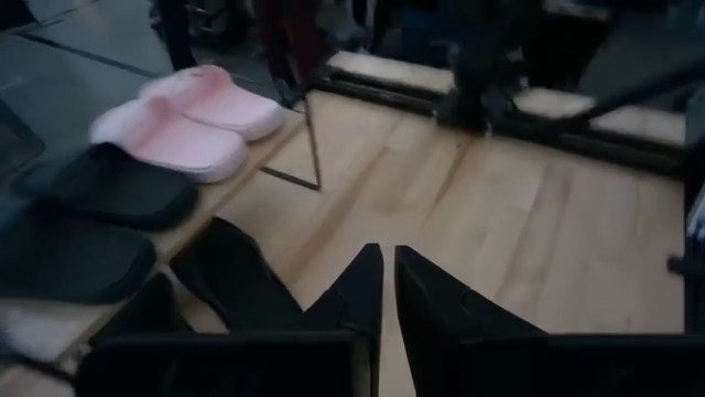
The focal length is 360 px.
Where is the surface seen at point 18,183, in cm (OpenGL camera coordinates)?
(-37.8, 2.1, -39.6)

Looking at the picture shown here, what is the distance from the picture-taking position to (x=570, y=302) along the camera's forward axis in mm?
447

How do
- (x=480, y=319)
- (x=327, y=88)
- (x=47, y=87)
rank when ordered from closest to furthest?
(x=480, y=319), (x=327, y=88), (x=47, y=87)

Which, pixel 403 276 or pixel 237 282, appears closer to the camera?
pixel 403 276

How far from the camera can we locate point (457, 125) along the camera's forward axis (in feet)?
2.31

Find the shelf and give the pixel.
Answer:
(388,277)

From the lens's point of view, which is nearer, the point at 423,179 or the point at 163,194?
the point at 163,194

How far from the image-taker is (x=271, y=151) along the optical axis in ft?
1.56

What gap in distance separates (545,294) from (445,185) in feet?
0.74

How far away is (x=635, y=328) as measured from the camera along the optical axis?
0.42 m

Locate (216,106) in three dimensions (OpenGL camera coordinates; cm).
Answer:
(-19.8, 13.7, -50.7)

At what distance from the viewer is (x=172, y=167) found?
422 millimetres

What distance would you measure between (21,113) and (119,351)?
3449mm

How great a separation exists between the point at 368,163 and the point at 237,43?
2773 mm

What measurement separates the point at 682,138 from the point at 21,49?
4.66 metres

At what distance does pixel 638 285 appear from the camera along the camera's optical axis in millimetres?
456

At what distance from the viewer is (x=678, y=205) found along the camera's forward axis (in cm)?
53.5

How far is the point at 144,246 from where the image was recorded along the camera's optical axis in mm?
346
